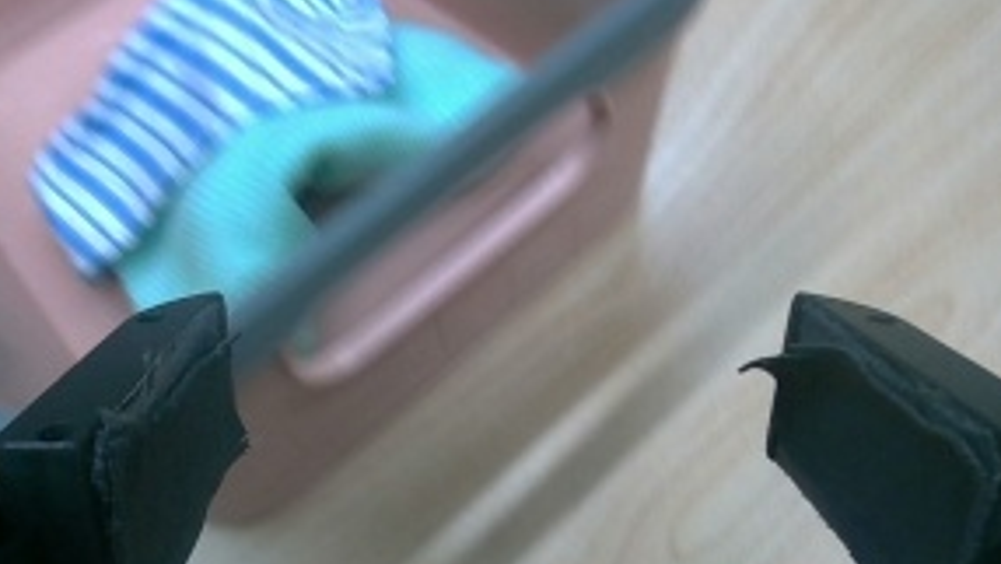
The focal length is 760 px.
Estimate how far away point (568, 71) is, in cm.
14.9
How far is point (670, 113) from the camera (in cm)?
24.6
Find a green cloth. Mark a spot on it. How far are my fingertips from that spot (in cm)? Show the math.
Where the fingertips would meet: at (519, 364), depth ≈ 11.2 cm
Green cloth: at (232, 229), depth ≈ 18.6 cm
Forward = object depth - fingertip depth = 18.6 - 11.2 = 7.4 cm
Right of the fingertips ≈ -6.4 cm
Down from the fingertips ≈ -3.2 cm
Straight-line distance = sqrt(forward^2 + right^2 + down^2) = sqrt(7.4^2 + (-6.4)^2 + (-3.2)^2) = 10.3 cm
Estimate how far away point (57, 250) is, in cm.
25.3
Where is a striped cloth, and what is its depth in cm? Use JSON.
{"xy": [257, 43], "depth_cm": 20.9}
